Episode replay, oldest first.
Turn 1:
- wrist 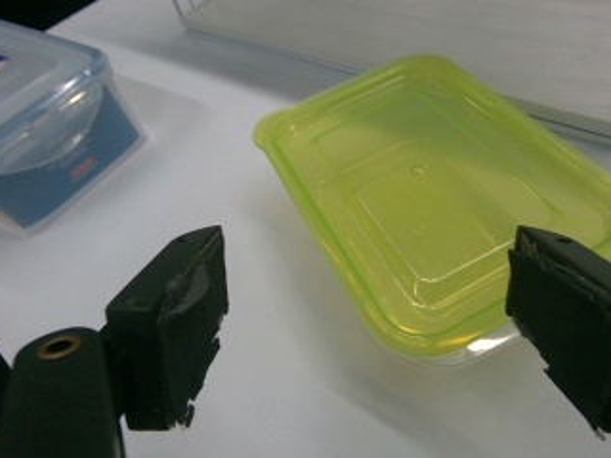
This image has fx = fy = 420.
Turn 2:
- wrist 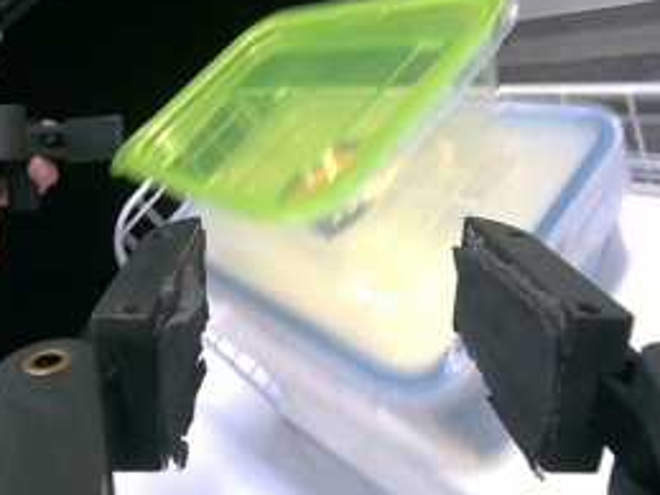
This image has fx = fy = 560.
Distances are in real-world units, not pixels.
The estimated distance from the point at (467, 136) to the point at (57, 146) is 22 cm.
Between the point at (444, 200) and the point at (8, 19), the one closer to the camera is the point at (444, 200).
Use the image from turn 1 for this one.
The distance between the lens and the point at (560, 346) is 8 cm.
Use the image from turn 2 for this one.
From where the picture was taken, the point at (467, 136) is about 22 cm away.
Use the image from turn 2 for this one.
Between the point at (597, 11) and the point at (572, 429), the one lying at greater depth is the point at (597, 11).
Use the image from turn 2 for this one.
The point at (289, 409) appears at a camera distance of 51 cm.
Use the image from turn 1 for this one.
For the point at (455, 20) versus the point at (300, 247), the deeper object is the point at (455, 20).
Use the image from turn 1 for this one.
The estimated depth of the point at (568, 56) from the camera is 25 cm.
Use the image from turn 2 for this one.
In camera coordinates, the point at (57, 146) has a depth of 30 cm.
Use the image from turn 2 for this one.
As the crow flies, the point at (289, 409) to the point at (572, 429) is 45 cm.
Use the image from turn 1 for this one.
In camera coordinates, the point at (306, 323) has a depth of 20 cm.
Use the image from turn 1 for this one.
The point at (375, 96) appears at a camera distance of 22 cm.
